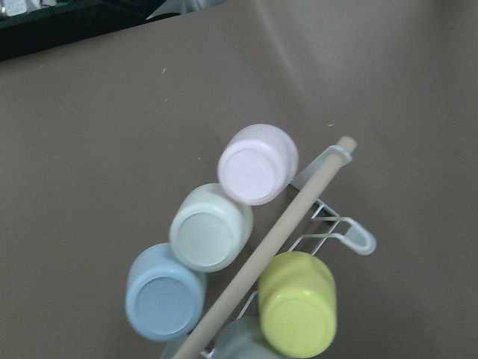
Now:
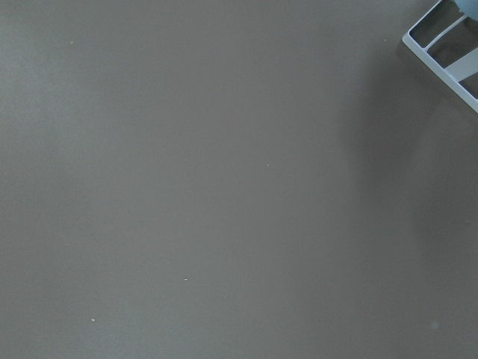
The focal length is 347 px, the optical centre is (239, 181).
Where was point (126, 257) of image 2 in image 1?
out of view
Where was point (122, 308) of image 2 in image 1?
out of view
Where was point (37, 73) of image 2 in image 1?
out of view
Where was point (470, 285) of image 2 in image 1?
out of view
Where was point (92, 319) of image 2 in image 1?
out of view
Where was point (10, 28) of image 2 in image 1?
out of view
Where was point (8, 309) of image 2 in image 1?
out of view
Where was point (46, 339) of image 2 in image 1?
out of view
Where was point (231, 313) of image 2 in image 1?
out of view
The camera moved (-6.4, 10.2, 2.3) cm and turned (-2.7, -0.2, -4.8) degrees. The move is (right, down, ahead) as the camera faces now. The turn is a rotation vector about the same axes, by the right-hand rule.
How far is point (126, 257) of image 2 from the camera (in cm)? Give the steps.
In image 1: out of view, so can't triangulate
Depth ≈ 37.4 cm
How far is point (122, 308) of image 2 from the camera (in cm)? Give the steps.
In image 1: out of view, so can't triangulate
Depth ≈ 37.1 cm
